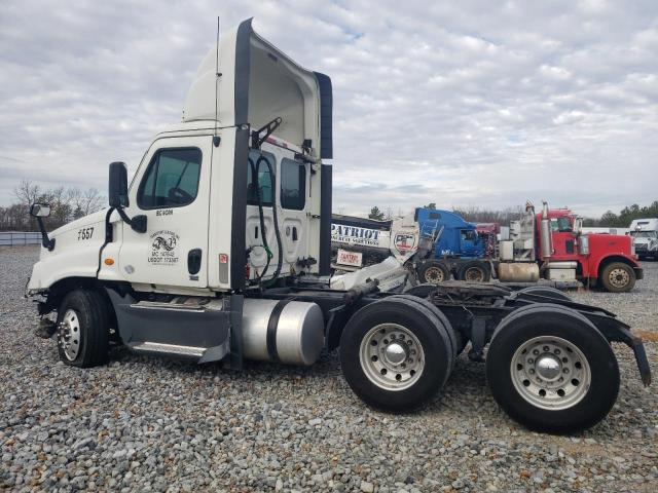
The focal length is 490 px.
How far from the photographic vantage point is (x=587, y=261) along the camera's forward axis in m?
15.8

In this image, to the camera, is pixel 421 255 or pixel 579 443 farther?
pixel 421 255

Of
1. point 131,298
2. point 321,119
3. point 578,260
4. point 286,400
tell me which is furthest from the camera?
point 578,260

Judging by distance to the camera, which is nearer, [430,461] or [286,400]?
[430,461]

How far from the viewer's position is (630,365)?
5.92 metres

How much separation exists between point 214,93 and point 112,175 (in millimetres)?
1463

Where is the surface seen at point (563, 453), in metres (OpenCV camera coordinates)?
(1.77, 1.56, 3.65)

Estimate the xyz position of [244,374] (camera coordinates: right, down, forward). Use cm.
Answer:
(-98, 148, 561)

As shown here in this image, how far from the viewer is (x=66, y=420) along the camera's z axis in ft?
13.9

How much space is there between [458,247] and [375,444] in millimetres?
15501

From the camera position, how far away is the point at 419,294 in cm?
562

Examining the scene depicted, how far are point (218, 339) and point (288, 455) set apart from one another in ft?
6.15

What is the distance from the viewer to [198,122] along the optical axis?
18.2 feet

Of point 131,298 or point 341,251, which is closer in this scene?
point 131,298

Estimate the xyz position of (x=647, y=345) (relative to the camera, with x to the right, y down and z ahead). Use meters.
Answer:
(4.72, 1.47, 7.19)

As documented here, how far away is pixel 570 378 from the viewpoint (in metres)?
4.03

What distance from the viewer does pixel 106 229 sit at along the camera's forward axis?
19.6ft

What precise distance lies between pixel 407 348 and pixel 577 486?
5.60 ft

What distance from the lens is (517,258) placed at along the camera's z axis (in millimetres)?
17250

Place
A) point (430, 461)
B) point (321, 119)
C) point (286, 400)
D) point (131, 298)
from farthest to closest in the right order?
point (321, 119) > point (131, 298) > point (286, 400) > point (430, 461)

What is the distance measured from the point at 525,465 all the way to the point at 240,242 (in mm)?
3342

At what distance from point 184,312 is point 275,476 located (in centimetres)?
247

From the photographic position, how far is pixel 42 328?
624 centimetres
